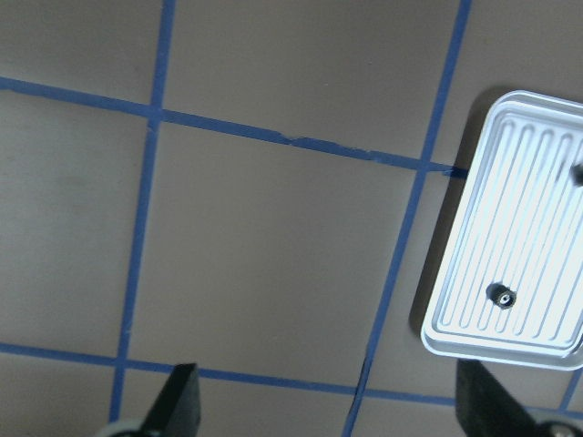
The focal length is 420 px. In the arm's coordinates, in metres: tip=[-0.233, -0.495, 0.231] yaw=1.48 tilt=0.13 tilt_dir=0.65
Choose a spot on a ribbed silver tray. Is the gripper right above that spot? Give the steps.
Ribbed silver tray: at (529, 219)
Spot straight below the gripper: (284, 229)
Offset right in the image ≈ 0.237 m
Offset up in the image ≈ 0.001 m
Image right, in the arm's axes = (cos(yaw), sin(yaw)) = (cos(1.48), sin(1.48)) = (0.091, 0.996)
Image up, in the arm's axes = (-sin(yaw), cos(yaw)) = (-0.996, 0.091)
Move = offset right × image right + offset up × image up = 0.237 × (0.091, 0.996) + 0.001 × (-0.996, 0.091) = (0.021, 0.236) m
Target = tip + move = (-0.233, -0.495) + (0.021, 0.236) = (-0.212, -0.259) m
Length of the move = √(0.021² + 0.236²) = 0.237 m
Lined up (within 0.02 m)? 0.237 ≥ 0.02, so no
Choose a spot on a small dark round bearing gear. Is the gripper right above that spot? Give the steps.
Small dark round bearing gear: at (500, 293)
Spot straight below the gripper: (284, 229)
Offset right in the image ≈ 0.210 m
Offset up in the image ≈ -0.071 m
Image right, in the arm's axes = (cos(yaw), sin(yaw)) = (cos(1.48), sin(1.48)) = (0.091, 0.996)
Image up, in the arm's axes = (-sin(yaw), cos(yaw)) = (-0.996, 0.091)
Move = offset right × image right + offset up × image up = 0.210 × (0.091, 0.996) + (-0.071) × (-0.996, 0.091) = (0.090, 0.203) m
Target = tip + move = (-0.233, -0.495) + (0.090, 0.203) = (-0.143, -0.292) m
Length of the move = √(0.090² + 0.203²) = 0.222 m
Lined up (within 0.02 m)? 0.222 ≥ 0.02, so no
